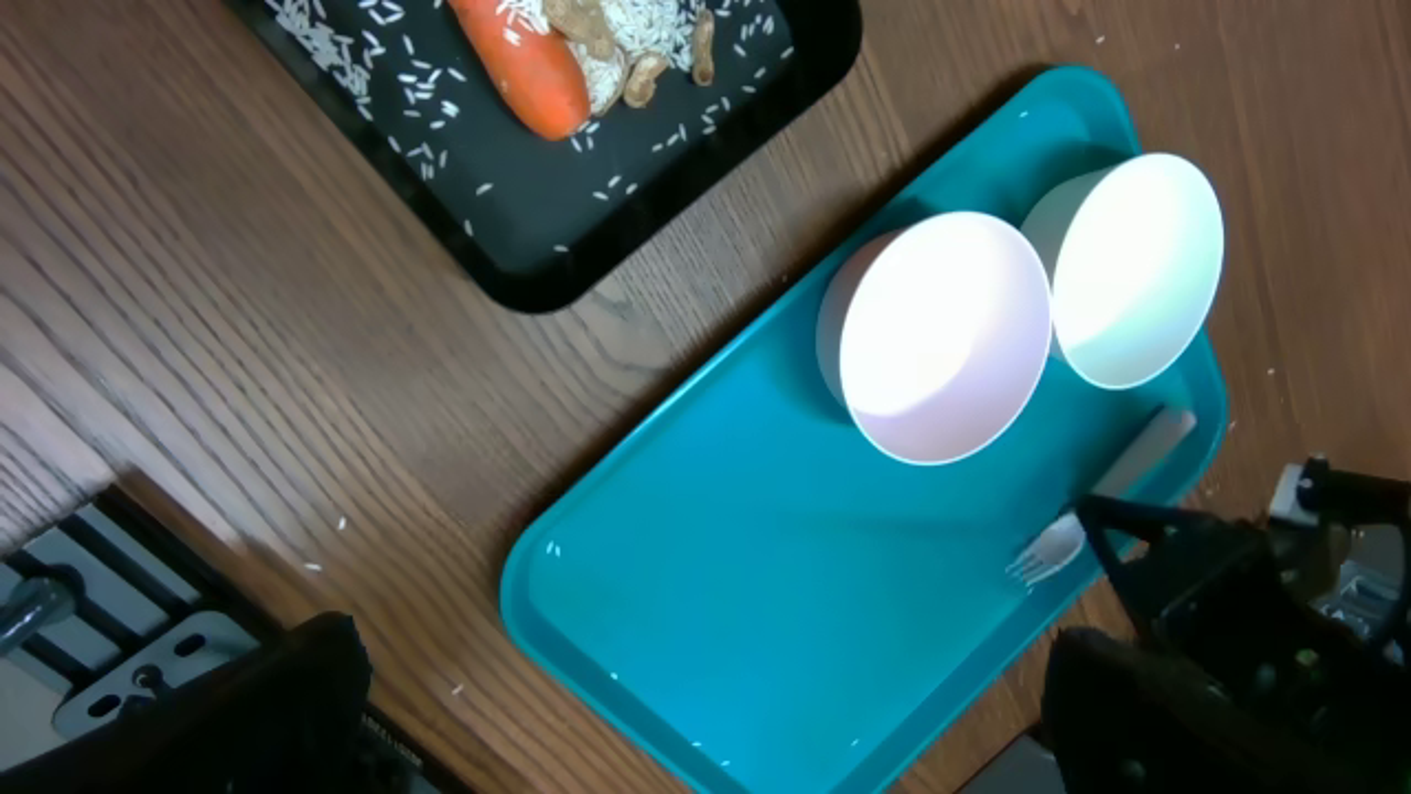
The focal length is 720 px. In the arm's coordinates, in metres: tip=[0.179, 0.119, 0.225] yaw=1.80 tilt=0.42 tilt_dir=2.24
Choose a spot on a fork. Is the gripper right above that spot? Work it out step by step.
Fork: at (1054, 548)
Where the gripper would land: (499, 332)
Error right in the picture ≈ 0.337 m
Error up in the picture ≈ -0.161 m
Picture right, in the arm's axes = (cos(yaw), sin(yaw)) = (cos(1.80), sin(1.80)) = (-0.227, 0.974)
Picture up, in the arm's axes = (-sin(yaw), cos(yaw)) = (-0.974, -0.227)
Move = error right × picture right + error up × picture up = 0.337 × (-0.227, 0.974) + (-0.161) × (-0.974, -0.227) = (0.080, 0.365) m
New position = tip + move = (0.179, 0.119) + (0.080, 0.365) = (0.259, 0.484) m
Distance to move = √(0.080² + 0.365²) = 0.374 m
Lined up (within 0.02 m)? 0.374 ≥ 0.02, so no
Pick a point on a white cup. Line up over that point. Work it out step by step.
White cup: at (933, 318)
Where the gripper would land: (499, 332)
Error right in the picture ≈ 0.214 m
Error up in the picture ≈ -0.003 m
Picture right, in the arm's axes = (cos(yaw), sin(yaw)) = (cos(1.80), sin(1.80)) = (-0.227, 0.974)
Picture up, in the arm's axes = (-sin(yaw), cos(yaw)) = (-0.974, -0.227)
Move = error right × picture right + error up × picture up = 0.214 × (-0.227, 0.974) + (-0.003) × (-0.974, -0.227) = (-0.046, 0.209) m
New position = tip + move = (0.179, 0.119) + (-0.046, 0.209) = (0.133, 0.328) m
Distance to move = √((-0.046)² + 0.209²) = 0.214 m
Lined up before the move (within 0.02 m)? 0.214 ≥ 0.02, so no
